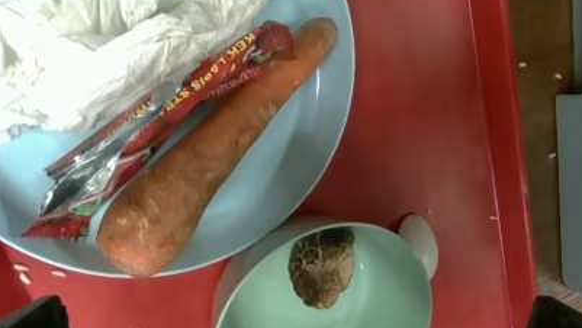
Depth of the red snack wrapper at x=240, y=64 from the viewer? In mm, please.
173 mm.
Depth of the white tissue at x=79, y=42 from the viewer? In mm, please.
160 mm.
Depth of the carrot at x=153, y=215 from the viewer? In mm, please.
188 mm.
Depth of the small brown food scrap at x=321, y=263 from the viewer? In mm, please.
237 mm.
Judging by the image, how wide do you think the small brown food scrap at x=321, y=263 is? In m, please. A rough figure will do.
Close to 0.03 m.
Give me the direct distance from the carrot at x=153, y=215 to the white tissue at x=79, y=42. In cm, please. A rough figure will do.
Estimated: 7 cm.
